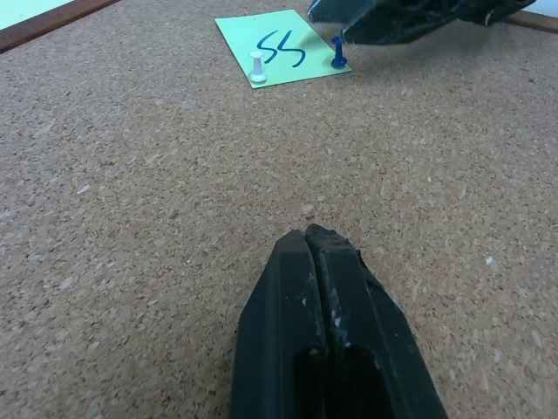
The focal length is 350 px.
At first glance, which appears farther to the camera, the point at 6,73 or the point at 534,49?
the point at 534,49

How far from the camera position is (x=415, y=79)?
167 mm

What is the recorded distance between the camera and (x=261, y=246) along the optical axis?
10.6cm

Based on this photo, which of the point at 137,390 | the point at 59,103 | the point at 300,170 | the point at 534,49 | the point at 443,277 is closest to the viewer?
the point at 137,390

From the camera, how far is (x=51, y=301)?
93mm

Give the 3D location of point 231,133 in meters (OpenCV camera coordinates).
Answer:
(-0.019, -0.032, 0.138)

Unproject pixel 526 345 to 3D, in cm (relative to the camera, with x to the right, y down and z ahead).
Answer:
(6.5, 3.5, 9.0)

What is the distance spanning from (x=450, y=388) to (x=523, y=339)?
0.087ft

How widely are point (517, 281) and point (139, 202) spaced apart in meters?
0.121

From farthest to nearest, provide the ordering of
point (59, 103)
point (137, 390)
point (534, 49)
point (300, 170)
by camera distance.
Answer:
point (534, 49), point (59, 103), point (300, 170), point (137, 390)

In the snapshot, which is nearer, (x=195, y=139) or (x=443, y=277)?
(x=443, y=277)

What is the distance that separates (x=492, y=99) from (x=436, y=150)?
52mm

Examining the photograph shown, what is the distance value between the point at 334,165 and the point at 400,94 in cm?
6.0

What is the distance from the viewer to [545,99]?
160 mm

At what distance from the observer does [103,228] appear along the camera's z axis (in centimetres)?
10.8

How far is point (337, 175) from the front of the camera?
12.6 cm

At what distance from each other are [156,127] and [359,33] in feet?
0.331

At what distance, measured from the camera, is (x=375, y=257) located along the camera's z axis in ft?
0.344

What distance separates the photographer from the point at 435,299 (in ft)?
0.319

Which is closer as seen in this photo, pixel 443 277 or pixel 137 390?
pixel 137 390

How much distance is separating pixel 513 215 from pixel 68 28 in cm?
23.7

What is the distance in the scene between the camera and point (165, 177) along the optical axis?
0.401ft

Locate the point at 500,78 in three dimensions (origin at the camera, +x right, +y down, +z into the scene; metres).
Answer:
(0.110, -0.067, 0.170)
